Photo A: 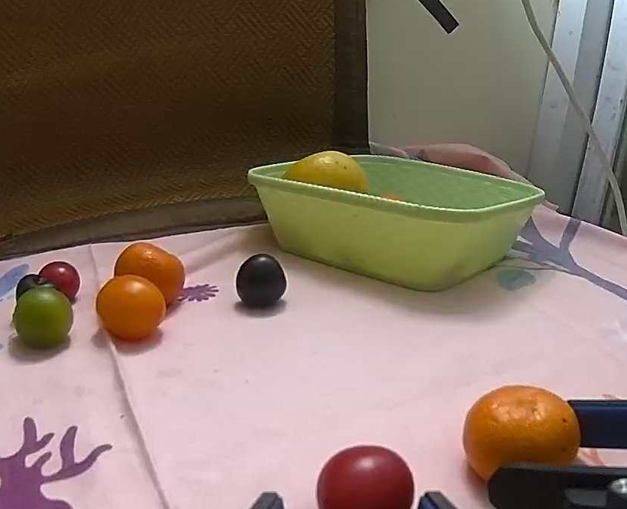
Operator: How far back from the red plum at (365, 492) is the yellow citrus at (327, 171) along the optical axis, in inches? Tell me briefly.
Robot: Close to 9.4 inches.
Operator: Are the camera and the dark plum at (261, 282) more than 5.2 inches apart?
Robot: yes
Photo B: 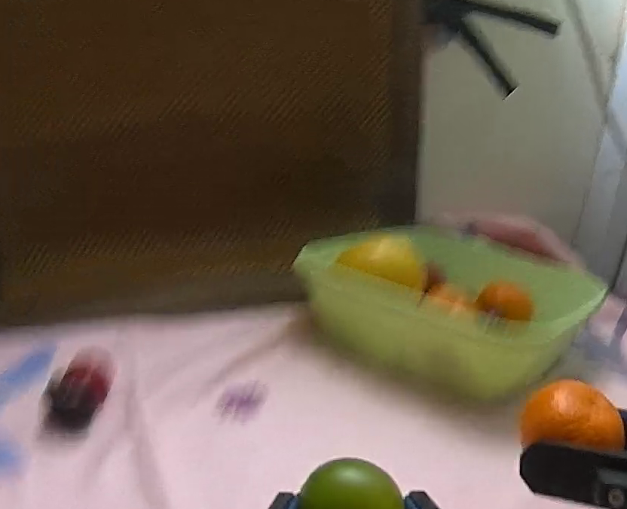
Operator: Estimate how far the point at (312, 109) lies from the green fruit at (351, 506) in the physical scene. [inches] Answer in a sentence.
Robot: I get 14.1 inches.
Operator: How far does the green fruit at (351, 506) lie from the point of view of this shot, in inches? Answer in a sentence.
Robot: I'd say 5.2 inches.
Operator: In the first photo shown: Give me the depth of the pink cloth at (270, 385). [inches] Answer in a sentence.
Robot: Its depth is about 9.0 inches.
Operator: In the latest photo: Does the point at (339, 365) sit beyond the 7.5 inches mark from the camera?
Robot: yes
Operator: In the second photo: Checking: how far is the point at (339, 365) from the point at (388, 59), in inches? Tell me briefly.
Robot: Best guess: 10.4 inches.
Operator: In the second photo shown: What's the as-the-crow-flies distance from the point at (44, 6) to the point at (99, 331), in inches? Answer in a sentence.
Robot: I get 9.3 inches.
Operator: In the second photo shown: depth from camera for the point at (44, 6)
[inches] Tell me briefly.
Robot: 13.4 inches, roughly.
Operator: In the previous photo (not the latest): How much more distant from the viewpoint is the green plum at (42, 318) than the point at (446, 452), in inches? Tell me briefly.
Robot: About 1.9 inches.
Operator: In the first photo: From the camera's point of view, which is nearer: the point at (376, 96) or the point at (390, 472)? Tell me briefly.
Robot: Going with the point at (390, 472).
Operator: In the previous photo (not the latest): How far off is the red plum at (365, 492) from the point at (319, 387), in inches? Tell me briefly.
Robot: Approximately 3.7 inches.
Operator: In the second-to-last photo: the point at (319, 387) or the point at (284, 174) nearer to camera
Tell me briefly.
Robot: The point at (319, 387), it seems.
